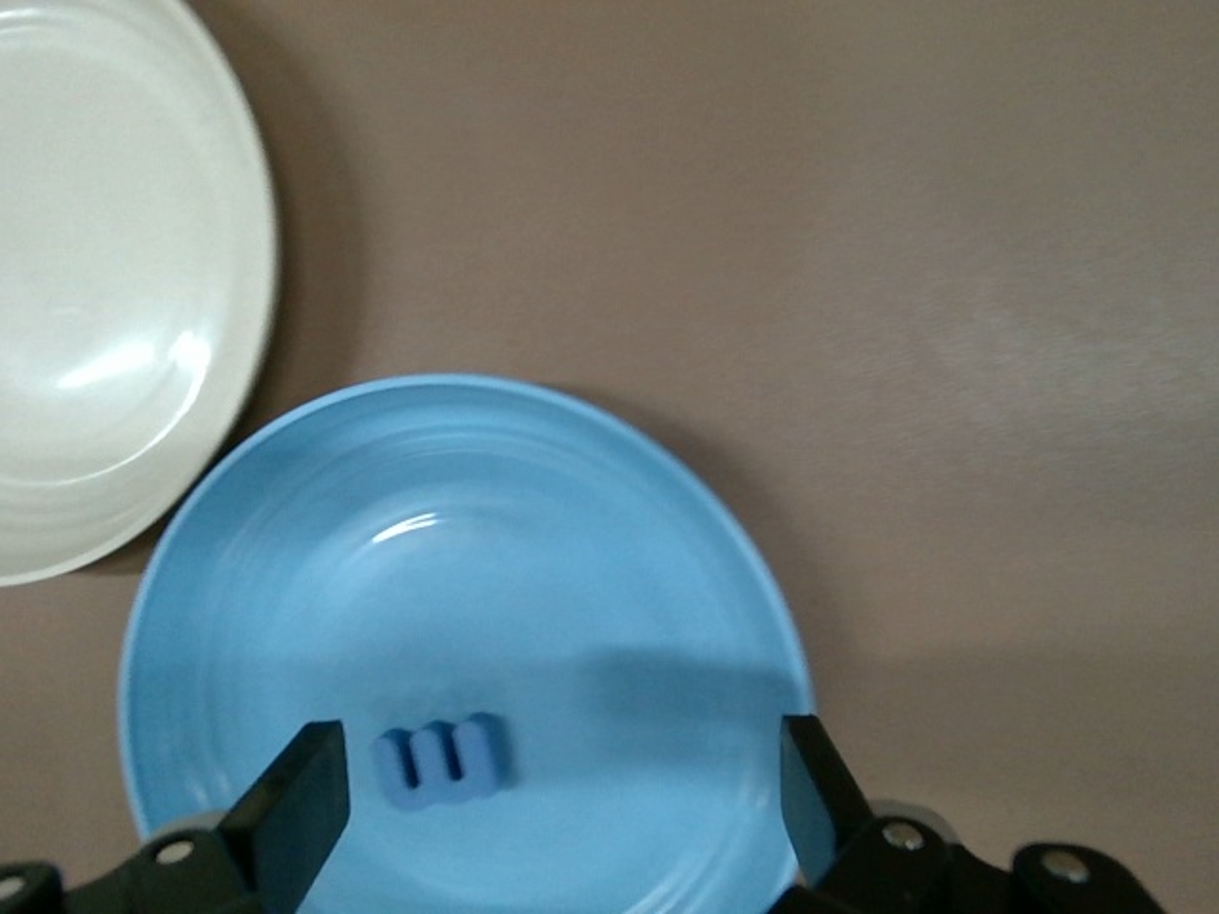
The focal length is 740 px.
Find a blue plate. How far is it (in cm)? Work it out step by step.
Position in the image: (479, 553)
Opposite edges: (124, 644), (800, 644)
Apparent span = 800 − 124 = 676 px
Actual span ≈ 19.1 cm
Distance from the camera = focal length × actual span / apparent span = 740 × 19.1 / 676 = 20.9 cm
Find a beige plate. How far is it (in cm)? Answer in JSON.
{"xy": [96, 286], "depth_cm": 23.6}
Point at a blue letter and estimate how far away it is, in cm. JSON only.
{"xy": [442, 756], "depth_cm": 21.8}
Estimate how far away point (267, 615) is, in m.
0.226
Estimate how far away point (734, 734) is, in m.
0.206
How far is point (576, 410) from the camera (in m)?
0.193
